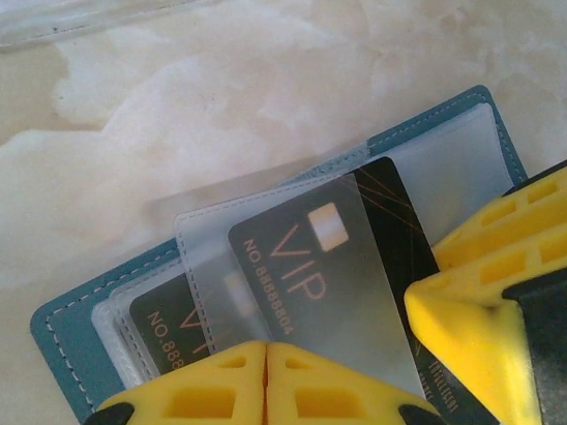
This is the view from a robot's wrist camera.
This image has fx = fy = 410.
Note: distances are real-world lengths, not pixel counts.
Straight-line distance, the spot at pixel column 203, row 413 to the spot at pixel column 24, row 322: 5cm.
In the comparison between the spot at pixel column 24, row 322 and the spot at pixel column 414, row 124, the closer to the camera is the spot at pixel column 24, row 322.
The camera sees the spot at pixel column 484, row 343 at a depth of 8cm.
